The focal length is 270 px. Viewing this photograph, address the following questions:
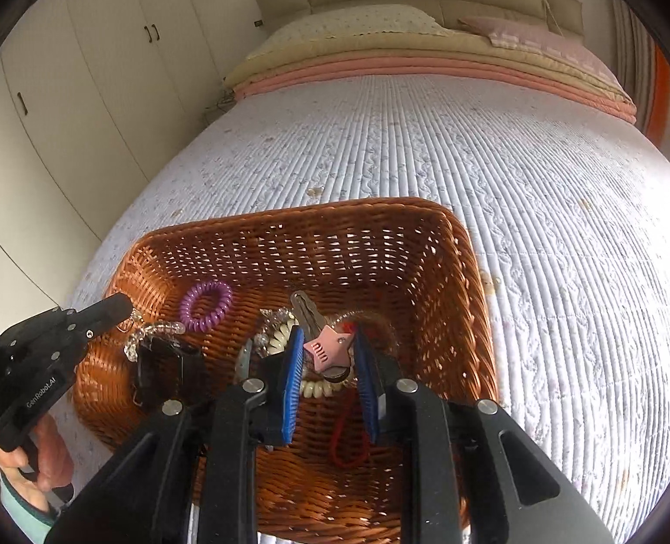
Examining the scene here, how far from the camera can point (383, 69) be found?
68.8 centimetres

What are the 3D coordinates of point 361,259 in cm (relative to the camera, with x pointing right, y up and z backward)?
(1.9, 0.9, -19.0)

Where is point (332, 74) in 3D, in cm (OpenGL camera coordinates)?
(-0.3, 66.9, -72.7)

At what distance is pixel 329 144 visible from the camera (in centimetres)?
38.4

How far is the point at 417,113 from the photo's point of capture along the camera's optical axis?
0.43 m

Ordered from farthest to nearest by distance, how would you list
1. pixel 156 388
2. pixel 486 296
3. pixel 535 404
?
pixel 486 296 → pixel 156 388 → pixel 535 404

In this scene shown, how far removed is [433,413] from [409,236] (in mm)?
125

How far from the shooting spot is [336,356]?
0.389ft

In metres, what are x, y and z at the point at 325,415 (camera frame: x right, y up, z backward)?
(-0.005, -0.086, -0.144)

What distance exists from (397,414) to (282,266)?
0.15 metres

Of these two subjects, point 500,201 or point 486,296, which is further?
point 500,201

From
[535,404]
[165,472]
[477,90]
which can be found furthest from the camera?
[477,90]

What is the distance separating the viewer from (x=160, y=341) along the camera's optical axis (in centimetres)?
14.2

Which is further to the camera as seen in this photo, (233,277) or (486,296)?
(233,277)

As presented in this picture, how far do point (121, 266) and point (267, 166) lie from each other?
0.26m

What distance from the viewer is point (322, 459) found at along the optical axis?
12.9 cm

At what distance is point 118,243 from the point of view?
0.35 m

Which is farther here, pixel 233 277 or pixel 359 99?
pixel 359 99

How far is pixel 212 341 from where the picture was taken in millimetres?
184

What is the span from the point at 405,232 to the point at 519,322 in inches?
4.50

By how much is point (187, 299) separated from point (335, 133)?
353 millimetres

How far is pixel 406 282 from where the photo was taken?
0.611 ft
